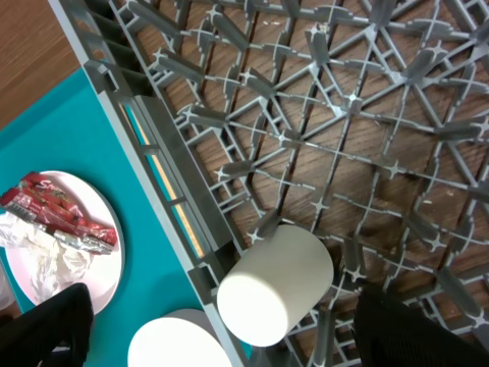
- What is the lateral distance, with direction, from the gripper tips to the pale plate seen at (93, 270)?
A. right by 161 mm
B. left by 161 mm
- B
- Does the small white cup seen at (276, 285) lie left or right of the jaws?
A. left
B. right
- B
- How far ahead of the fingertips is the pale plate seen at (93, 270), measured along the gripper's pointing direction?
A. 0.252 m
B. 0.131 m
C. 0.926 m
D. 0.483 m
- A
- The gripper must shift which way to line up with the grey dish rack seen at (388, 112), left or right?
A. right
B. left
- A
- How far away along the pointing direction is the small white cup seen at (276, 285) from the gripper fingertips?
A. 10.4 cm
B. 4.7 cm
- A
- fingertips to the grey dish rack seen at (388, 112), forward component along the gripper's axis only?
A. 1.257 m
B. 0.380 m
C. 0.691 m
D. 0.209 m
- D
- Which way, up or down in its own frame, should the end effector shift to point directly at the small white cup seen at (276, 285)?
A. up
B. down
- B
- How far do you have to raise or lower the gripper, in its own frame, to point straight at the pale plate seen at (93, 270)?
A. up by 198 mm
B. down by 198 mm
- B
